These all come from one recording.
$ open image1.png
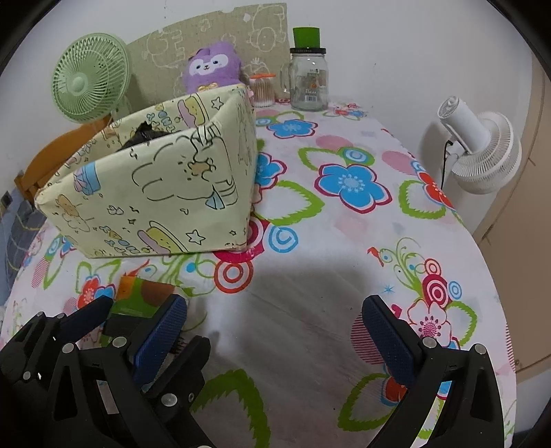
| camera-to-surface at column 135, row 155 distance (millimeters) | 91 |
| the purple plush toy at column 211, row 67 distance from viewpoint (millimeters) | 332 |
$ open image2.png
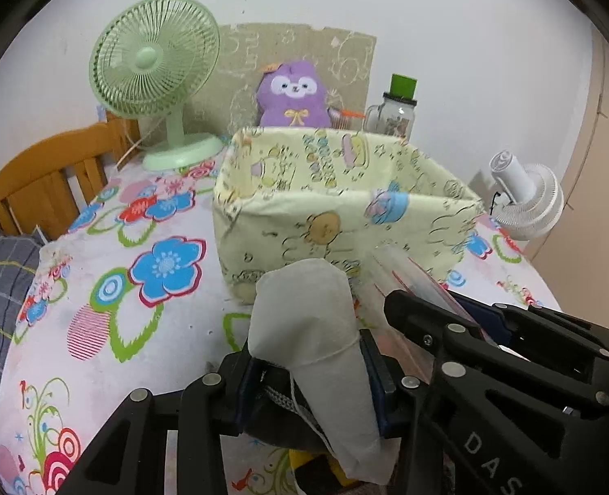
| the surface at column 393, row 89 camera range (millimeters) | 411 |
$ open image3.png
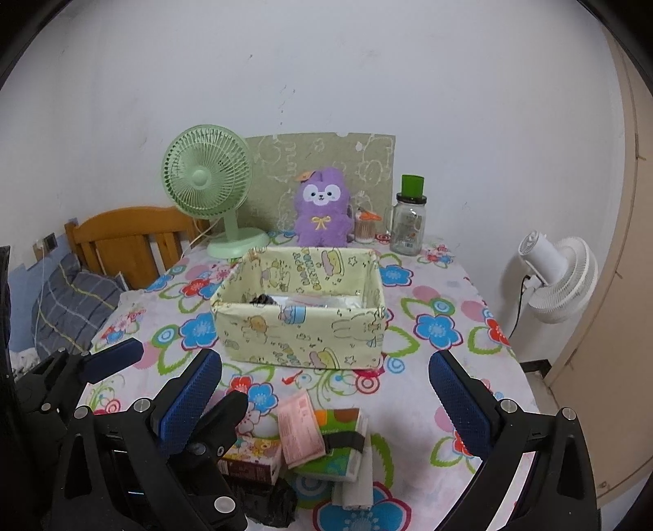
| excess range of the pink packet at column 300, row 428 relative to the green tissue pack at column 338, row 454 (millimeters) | 33 |
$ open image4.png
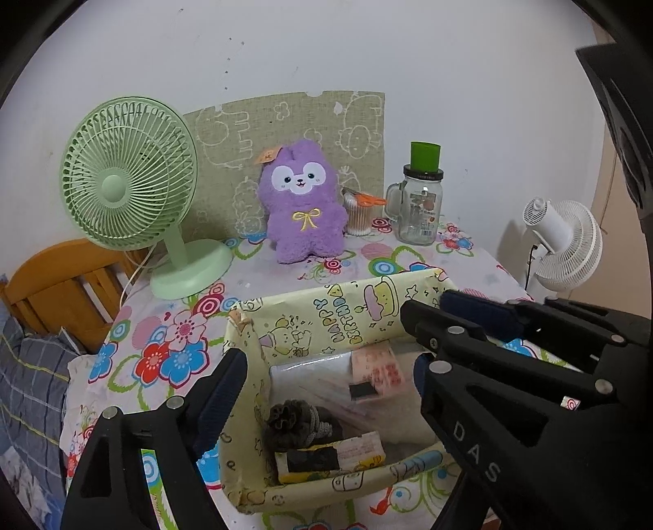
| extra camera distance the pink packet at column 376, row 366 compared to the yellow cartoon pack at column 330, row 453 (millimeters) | 72 |
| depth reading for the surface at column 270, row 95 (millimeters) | 359 |
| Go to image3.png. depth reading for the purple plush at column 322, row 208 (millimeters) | 577 |
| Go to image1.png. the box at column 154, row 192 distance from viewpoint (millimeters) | 111 |
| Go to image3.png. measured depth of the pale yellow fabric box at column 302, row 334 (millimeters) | 268 |
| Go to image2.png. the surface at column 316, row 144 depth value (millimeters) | 260 |
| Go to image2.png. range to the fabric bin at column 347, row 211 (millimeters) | 140 |
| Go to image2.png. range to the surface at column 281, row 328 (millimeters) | 72 |
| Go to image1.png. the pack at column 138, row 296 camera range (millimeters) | 116 |
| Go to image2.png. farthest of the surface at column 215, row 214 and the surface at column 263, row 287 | surface at column 215, row 214 |
